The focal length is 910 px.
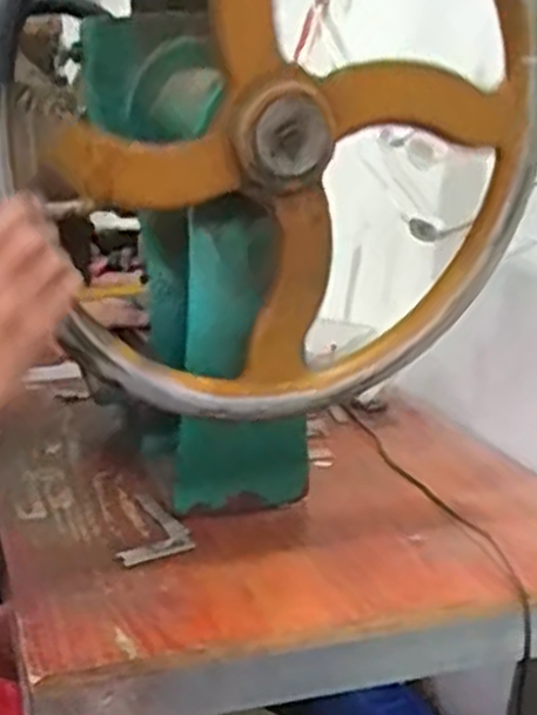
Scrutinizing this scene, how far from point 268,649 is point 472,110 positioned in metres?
0.400

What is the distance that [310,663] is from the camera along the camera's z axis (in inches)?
24.94

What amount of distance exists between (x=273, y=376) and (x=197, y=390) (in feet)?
0.190

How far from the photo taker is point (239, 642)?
61.1 cm

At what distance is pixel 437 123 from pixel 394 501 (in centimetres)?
32.5

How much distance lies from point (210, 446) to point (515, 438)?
35.2 centimetres

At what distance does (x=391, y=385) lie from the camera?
1131 mm

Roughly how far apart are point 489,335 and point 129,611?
49.8 cm

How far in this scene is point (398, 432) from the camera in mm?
1006

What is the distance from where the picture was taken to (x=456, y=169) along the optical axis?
1.034m

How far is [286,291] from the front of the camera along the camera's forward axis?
2.178 ft

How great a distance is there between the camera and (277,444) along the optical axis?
77.6 cm

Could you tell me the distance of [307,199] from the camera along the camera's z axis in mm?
640

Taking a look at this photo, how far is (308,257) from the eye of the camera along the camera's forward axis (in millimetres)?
662

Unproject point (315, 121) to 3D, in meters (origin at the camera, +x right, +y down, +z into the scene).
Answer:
(0.027, -0.146, 0.613)

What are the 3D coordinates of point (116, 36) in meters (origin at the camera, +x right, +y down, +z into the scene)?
(-0.133, -0.269, 0.817)

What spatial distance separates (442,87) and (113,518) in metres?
0.423

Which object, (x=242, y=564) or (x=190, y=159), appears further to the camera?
(x=242, y=564)

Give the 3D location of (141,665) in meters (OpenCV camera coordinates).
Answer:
(-0.085, 0.208, 0.584)
